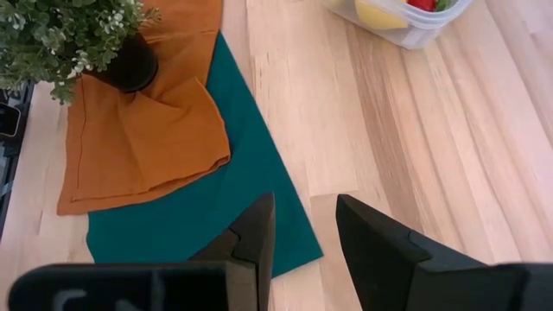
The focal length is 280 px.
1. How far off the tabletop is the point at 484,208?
It's 0.0 inches up.
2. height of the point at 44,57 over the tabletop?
It's 5.2 inches up.
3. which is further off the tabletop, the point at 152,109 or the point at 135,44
It's the point at 135,44.
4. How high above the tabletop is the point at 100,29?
Its height is 4.8 inches.
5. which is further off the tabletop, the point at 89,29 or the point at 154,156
The point at 89,29 is higher.
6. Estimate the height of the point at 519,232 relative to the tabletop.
Its height is 0.0 inches.
